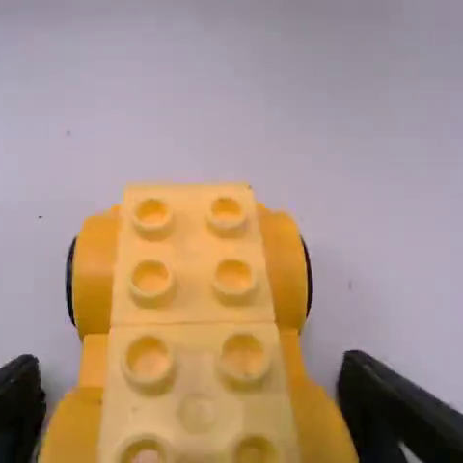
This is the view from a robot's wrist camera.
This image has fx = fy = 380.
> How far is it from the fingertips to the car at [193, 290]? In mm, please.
around 31mm
